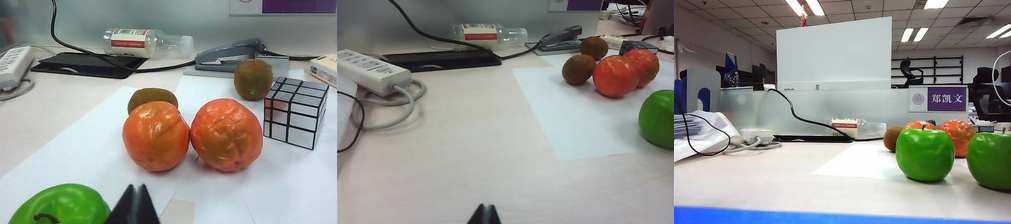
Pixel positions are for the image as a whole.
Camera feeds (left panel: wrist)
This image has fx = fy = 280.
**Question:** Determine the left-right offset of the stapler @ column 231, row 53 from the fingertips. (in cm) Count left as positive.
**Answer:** -12.6

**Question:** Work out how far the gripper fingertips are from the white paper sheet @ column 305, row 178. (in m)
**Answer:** 0.250

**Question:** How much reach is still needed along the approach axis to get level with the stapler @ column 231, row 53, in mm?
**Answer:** 390

